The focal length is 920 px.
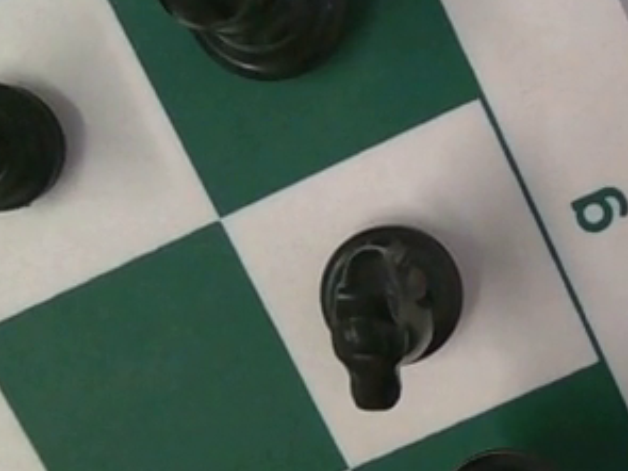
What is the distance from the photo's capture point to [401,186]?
0.117 m

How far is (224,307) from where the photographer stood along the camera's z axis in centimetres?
12.4

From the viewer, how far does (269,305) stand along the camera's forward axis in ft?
0.402

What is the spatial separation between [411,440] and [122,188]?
5.0 cm

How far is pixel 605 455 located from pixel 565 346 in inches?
0.63

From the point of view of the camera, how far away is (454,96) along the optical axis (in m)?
0.114

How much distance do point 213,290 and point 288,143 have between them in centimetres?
2.2

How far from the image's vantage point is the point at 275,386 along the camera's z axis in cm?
12.4

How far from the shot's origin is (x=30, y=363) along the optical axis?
0.130 m

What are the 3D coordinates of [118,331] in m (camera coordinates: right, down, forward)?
(-0.025, 0.013, 0.127)

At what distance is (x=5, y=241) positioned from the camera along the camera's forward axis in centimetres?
12.8

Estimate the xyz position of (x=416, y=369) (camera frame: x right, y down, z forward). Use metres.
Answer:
(0.014, 0.018, 0.120)

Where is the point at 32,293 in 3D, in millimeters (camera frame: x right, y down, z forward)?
(-35, 8, 128)

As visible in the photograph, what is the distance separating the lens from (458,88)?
0.114 m

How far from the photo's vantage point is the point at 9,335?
0.130 metres

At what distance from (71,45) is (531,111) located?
0.190ft

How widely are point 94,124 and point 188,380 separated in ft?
0.115
